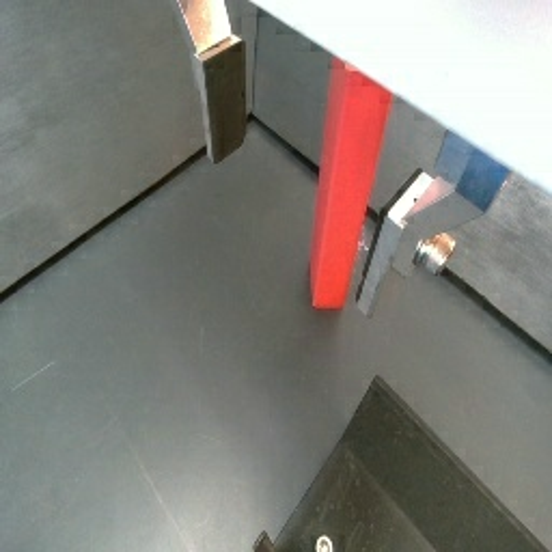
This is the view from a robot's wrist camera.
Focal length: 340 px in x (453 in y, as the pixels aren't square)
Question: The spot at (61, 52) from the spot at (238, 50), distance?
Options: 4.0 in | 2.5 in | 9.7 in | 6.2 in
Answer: 9.7 in

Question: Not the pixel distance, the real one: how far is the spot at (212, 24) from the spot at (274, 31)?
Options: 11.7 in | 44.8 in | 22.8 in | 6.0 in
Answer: 11.7 in

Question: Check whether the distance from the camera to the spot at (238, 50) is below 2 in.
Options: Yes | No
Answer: No

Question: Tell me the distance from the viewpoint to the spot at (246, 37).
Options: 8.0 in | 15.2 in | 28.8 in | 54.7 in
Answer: 15.2 in

